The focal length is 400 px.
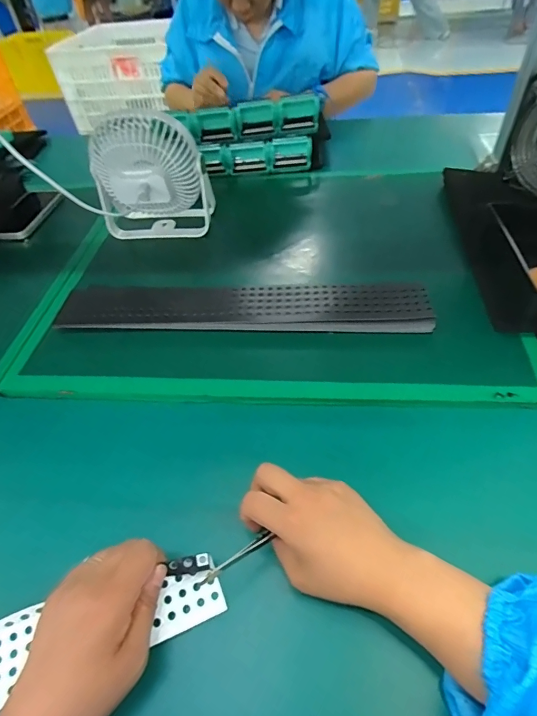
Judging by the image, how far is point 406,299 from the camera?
458 mm

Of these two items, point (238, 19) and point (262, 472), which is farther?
point (238, 19)

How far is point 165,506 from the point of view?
48.9 cm

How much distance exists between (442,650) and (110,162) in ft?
2.002

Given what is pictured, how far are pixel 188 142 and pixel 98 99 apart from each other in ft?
3.163

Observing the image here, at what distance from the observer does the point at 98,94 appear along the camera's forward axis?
1.221 metres

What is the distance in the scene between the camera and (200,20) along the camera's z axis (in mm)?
794

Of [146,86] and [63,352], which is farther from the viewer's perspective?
[146,86]

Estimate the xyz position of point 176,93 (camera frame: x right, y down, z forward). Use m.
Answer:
(-0.203, -0.585, 0.886)

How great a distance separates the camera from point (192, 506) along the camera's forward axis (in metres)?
0.474

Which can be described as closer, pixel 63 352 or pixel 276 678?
pixel 276 678

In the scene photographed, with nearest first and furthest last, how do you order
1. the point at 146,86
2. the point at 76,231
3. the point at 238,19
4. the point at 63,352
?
the point at 63,352, the point at 76,231, the point at 238,19, the point at 146,86

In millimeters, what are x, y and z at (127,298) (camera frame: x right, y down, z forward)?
(-178, -75, 504)

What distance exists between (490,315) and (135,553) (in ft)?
1.407

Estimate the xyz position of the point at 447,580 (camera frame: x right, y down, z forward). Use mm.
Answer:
(123, 153, 274)

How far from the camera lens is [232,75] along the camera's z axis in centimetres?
83.2

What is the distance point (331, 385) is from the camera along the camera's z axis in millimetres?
443

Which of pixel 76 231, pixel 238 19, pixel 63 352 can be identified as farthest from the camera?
pixel 238 19

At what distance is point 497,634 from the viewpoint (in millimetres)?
241

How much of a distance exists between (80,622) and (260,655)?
13.2cm

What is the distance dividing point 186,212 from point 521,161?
0.485m

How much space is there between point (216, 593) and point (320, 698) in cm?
10.2

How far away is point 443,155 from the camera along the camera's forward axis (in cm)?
127.8
